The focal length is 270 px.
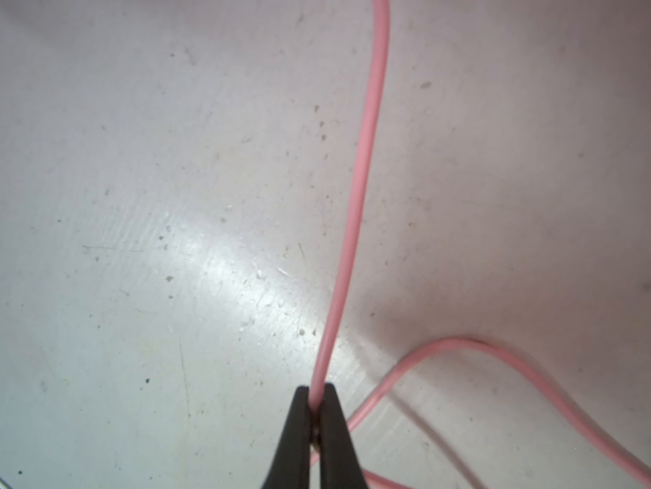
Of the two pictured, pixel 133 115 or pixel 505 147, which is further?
pixel 133 115

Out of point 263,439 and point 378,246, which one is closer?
point 378,246

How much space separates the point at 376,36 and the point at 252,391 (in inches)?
6.43

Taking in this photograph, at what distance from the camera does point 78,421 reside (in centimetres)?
17.2

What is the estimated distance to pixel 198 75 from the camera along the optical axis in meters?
0.122

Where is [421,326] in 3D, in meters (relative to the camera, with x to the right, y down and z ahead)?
(0.041, 0.033, 0.121)

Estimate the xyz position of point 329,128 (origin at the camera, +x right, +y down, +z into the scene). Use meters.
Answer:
(0.001, -0.046, 0.116)

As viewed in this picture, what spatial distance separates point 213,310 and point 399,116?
4.80 inches

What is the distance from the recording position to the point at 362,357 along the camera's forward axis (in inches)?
5.06

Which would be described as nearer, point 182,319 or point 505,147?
point 505,147

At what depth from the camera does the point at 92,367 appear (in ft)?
0.534

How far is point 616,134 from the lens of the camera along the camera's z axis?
0.099 m

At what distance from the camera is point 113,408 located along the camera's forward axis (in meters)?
0.164

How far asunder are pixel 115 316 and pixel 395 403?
158mm

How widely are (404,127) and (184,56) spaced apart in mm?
103

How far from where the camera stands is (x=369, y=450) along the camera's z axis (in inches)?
5.32

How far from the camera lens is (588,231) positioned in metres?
0.104
